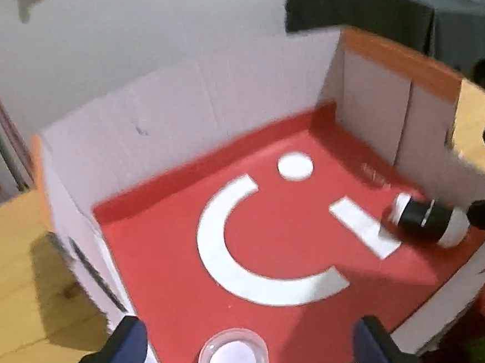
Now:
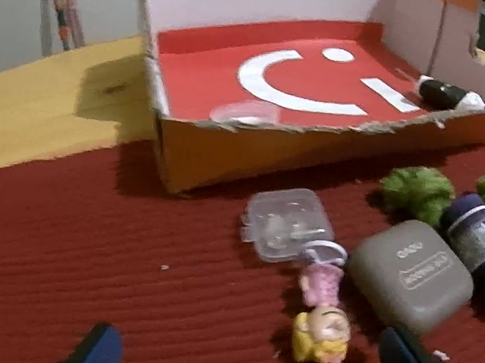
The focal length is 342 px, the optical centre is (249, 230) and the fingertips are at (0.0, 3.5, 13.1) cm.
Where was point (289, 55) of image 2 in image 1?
[244, 189]
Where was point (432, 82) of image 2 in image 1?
[412, 209]
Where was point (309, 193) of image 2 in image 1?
out of view
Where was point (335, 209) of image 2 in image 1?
out of view
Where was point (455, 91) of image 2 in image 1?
[438, 213]
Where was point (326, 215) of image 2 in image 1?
out of view
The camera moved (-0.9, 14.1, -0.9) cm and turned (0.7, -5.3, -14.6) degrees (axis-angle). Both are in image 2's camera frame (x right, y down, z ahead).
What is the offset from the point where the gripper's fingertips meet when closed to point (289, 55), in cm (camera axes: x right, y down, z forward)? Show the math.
Same point in image 1: (244, 189)
Lens distortion: too large to triangulate
Estimated depth ~ 29.9 cm
Right of the camera ~ 3.9 cm
Down from the camera ~ -17.0 cm
Offset = (right, down, depth) - fingertips = (3.9, -17.0, 29.9) - (0.0, 3.5, 13.1) = (3.9, -20.5, 16.8) cm
Between the fingers? no
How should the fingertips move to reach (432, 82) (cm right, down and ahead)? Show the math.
Same point in image 1: (412, 209)
Lens distortion: too large to triangulate
Estimated depth ~ 22.9 cm
Right of the camera ~ 14.8 cm
Down from the camera ~ -12.0 cm
Offset = (right, down, depth) - fingertips = (14.8, -12.0, 22.9) - (0.0, 3.5, 13.1) = (14.8, -15.5, 9.8) cm
Between the fingers? no
